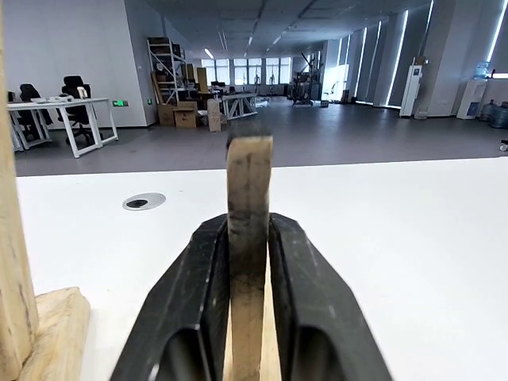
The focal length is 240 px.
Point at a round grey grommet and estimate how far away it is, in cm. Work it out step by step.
Pixel: (145, 202)
Edges: (123, 203), (165, 199)
Size in pixels = sqrt((165 - 123)^2 + (203 - 199)^2) = 42 px
Real size ≈ 6.0 cm
Depth = focal length * real size / size in pixels = 240 * 6.0 / 42 = 34.3 cm
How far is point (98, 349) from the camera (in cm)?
16.1
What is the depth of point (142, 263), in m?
0.24
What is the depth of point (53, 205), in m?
0.35
